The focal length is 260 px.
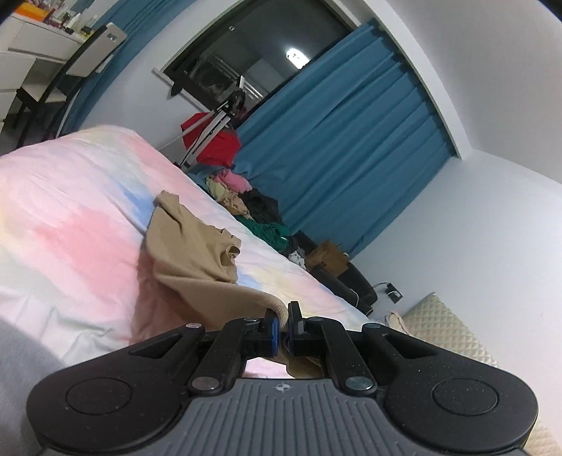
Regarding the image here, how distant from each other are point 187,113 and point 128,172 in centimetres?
138.1

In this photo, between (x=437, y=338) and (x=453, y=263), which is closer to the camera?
(x=437, y=338)

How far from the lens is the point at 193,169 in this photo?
1.613 meters

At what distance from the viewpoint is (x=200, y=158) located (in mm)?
1540

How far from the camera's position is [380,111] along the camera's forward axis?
190.4 cm

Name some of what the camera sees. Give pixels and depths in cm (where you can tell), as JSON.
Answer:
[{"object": "stand", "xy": [206, 138]}, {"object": "tan garment", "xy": [190, 249], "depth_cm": 53.7}, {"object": "pastel bed", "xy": [70, 216], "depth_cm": 31.0}, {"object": "chair", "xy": [70, 77]}]

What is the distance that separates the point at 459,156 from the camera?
2.146 metres

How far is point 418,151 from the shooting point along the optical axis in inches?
84.32

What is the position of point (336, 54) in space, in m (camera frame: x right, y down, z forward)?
(0.425, -1.485, 1.609)

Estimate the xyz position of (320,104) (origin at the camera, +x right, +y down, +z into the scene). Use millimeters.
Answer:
(300, -1083, 1785)

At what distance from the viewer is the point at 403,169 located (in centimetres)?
220.0

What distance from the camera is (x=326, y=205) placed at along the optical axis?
219.1cm

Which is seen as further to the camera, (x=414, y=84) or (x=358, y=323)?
(x=414, y=84)

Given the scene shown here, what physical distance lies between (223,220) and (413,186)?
2116mm

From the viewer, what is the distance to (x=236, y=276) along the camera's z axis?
2.015ft

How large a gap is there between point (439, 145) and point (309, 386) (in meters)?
2.830

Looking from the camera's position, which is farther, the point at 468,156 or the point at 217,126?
the point at 468,156

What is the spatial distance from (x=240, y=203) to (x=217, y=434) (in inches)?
65.09
